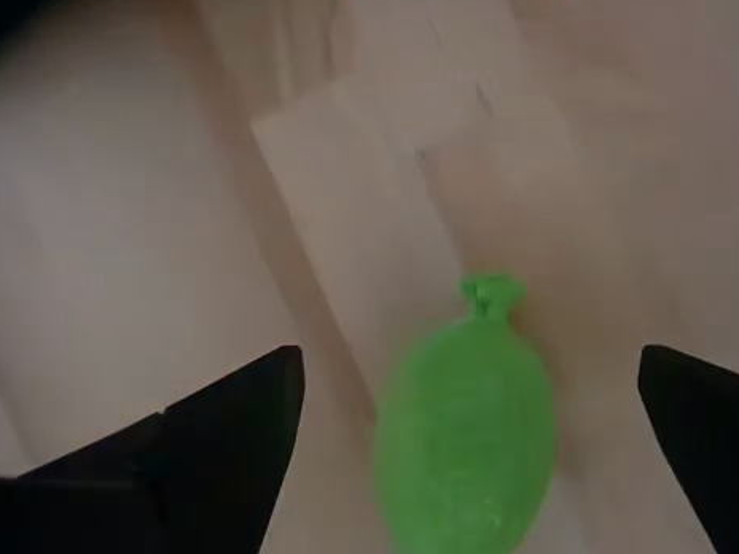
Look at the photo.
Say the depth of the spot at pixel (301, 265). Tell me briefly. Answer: Maybe 18 cm.
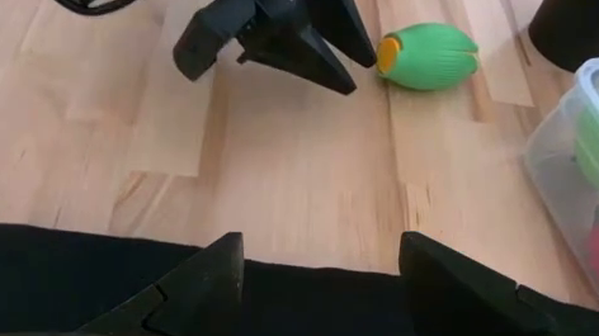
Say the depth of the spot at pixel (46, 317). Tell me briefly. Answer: Maybe 19 cm.
